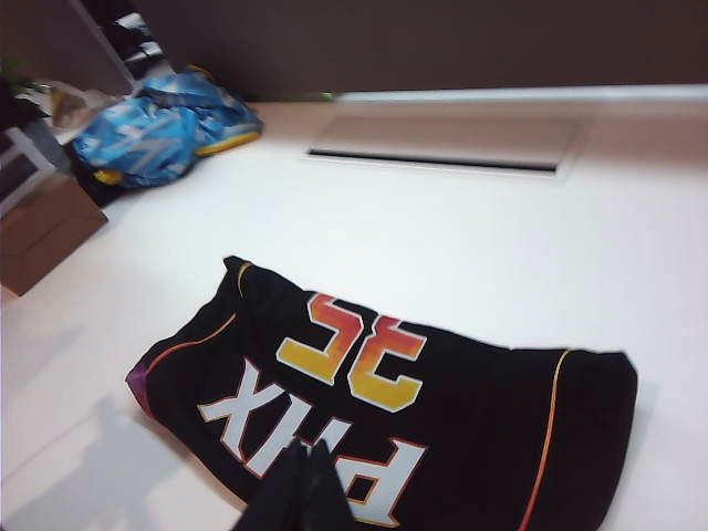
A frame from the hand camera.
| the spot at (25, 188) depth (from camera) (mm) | 778 |
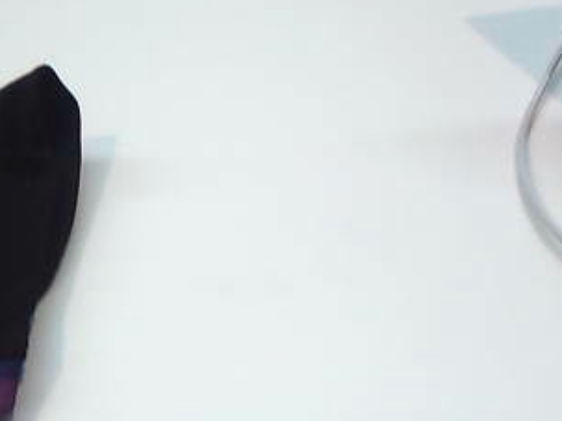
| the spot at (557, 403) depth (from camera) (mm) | 266 |
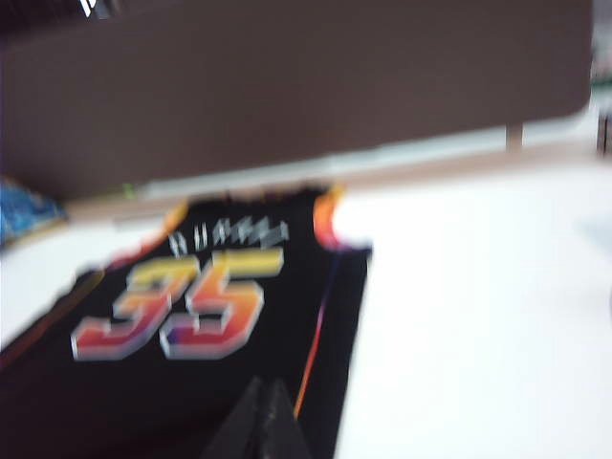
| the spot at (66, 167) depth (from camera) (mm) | 893 |
